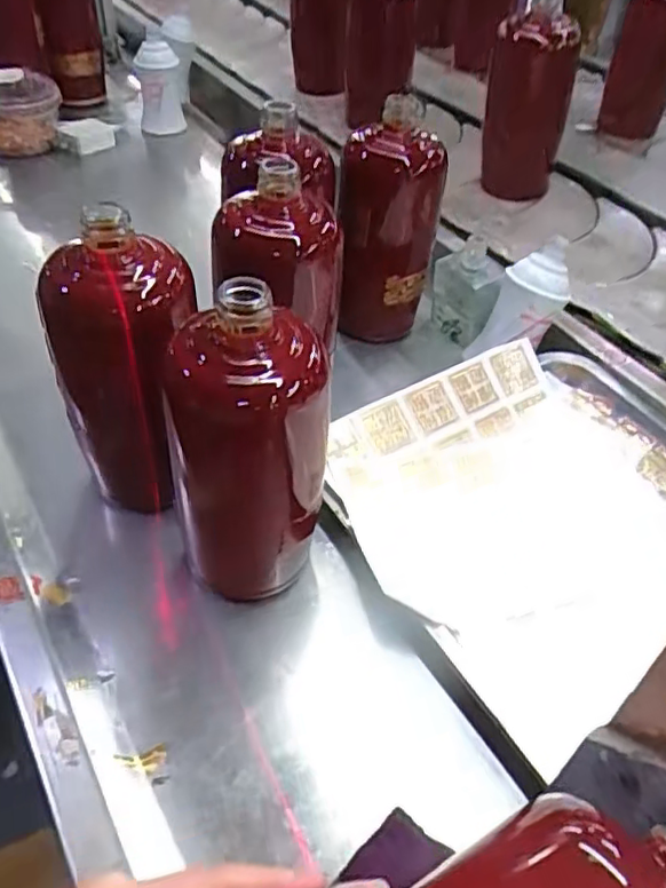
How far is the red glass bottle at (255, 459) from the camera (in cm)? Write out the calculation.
Edge pixels: (244, 277), (244, 601)
True size ≈ 17.3 cm
Size in the image = 601 − 277 = 324 px
Focal length ≈ 710 px
Depth = focal length × true size ÷ size in the image = 710 × 17.3 ÷ 324 = 37.9 cm
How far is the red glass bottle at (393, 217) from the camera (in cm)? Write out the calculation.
Edge pixels: (401, 93), (379, 343)
True size ≈ 21.1 cm
Size in the image = √((401 − 379)² + (343 − 93)²) = 251 px
Depth = focal length × true size ÷ size in the image = 710 × 21.1 ÷ 251 = 59.7 cm
